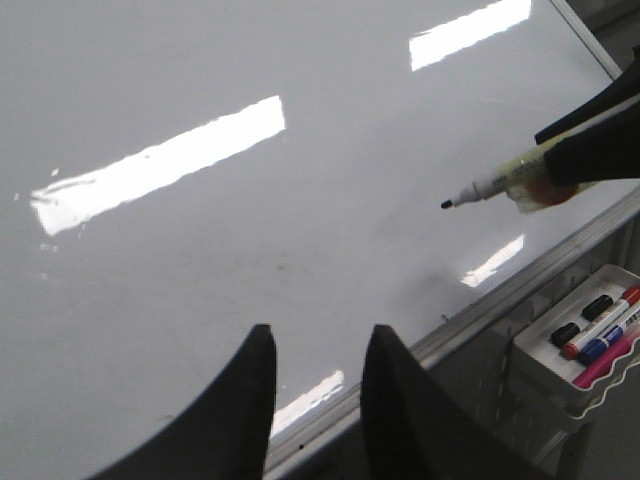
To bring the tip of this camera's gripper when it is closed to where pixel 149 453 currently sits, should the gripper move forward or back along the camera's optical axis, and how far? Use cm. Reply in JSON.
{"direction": "back", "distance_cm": 5.1}

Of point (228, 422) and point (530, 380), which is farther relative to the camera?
point (530, 380)

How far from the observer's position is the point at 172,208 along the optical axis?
0.32 metres

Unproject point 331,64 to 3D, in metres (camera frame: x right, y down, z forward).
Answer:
(0.009, -0.127, 0.404)

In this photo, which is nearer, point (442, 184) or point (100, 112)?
point (100, 112)

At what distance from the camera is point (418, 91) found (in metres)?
0.43

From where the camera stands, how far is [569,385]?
0.49 m

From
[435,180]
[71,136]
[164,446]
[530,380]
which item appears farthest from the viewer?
[530,380]

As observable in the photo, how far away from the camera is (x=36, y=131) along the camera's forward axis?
0.30 m

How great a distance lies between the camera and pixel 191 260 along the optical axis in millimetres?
308

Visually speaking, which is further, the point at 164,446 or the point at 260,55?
the point at 260,55

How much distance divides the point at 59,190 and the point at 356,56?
252 mm

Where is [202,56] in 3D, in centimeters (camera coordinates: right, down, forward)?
(-8.6, -12.0, 36.3)

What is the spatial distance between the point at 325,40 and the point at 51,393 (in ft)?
1.04

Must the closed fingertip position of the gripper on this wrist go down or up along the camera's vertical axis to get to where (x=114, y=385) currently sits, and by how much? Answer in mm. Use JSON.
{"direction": "down", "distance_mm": 56}

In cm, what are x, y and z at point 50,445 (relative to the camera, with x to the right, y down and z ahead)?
(-13.6, 11.3, 25.0)

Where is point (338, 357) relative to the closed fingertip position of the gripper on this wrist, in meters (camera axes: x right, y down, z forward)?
(0.012, 0.055, 0.202)

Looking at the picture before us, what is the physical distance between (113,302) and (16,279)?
0.167 feet

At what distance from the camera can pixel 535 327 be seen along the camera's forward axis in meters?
0.55

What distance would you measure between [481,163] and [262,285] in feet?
0.73

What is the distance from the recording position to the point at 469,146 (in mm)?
426

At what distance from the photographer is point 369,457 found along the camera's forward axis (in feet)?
0.34

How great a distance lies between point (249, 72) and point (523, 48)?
0.29 meters

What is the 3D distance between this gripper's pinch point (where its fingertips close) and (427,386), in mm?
36

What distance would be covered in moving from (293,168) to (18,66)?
0.606 ft

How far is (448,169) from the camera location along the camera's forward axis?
0.41 meters

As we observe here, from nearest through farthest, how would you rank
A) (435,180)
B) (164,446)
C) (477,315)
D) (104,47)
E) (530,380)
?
(164,446) < (104,47) < (477,315) < (435,180) < (530,380)
